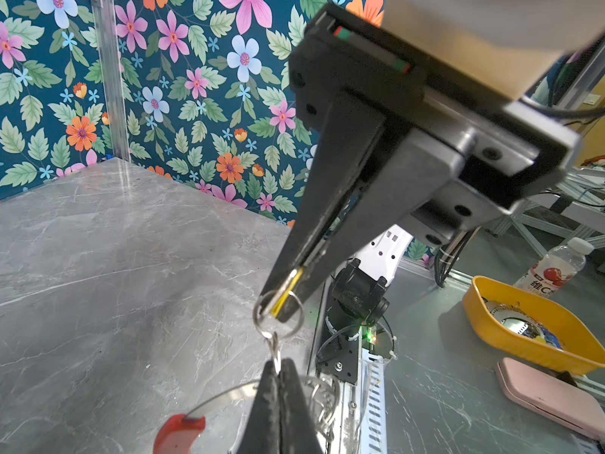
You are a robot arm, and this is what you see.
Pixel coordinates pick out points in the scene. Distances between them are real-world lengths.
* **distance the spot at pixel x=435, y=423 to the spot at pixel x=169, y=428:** 46 cm
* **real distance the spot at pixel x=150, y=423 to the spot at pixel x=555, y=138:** 43 cm
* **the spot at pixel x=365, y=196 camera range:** 9 cm
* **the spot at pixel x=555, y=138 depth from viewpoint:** 9 cm
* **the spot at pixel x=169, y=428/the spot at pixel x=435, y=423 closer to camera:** the spot at pixel x=169, y=428
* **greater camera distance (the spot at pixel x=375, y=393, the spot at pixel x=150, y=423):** the spot at pixel x=375, y=393
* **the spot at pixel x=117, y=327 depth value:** 38 cm
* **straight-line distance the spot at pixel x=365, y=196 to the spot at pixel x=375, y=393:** 44 cm
